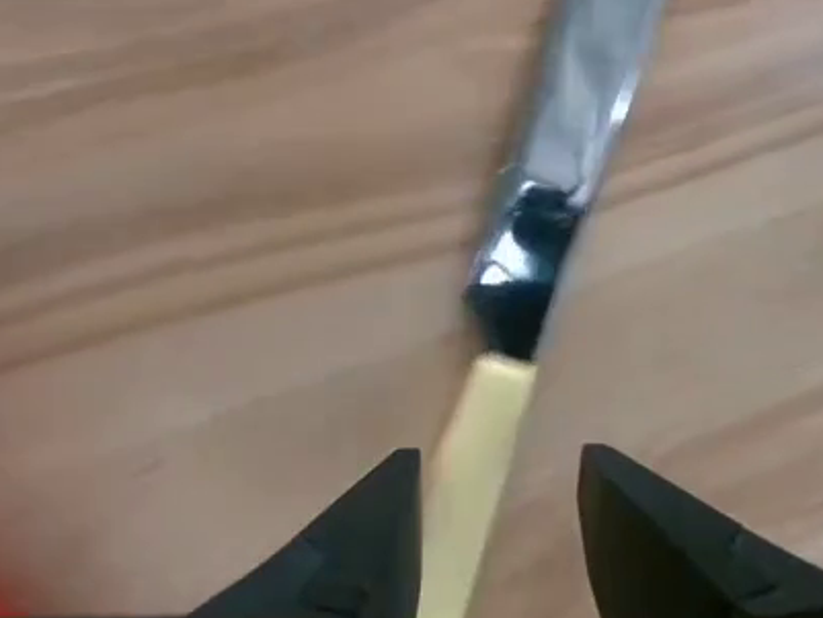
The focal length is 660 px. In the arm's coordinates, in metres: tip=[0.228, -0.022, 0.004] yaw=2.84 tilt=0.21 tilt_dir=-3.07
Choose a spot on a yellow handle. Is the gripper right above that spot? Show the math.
Yellow handle: pixel (477, 432)
Going straight down, the gripper lands at: (482, 447)
Offset right in the picture ≈ -0.001 m
Offset up in the picture ≈ 0.003 m
Picture right, in the arm's axes = (cos(yaw), sin(yaw)) = (cos(2.84), sin(2.84)) = (-0.955, 0.297)
Picture up, in the arm's axes = (-sin(yaw), cos(yaw)) = (-0.297, -0.955)
Move = offset right × picture right + offset up × picture up = -0.001 × (-0.955, 0.297) + 0.003 × (-0.297, -0.955) = (0.000, -0.003) m
Target = tip + move = (0.228, -0.022) + (0.000, -0.003) = (0.228, -0.025) m
Length of the move = √(0.000² + (-0.003)²) = 0.003 m
Lined up (within 0.02 m)? 0.003 < 0.02, so yes
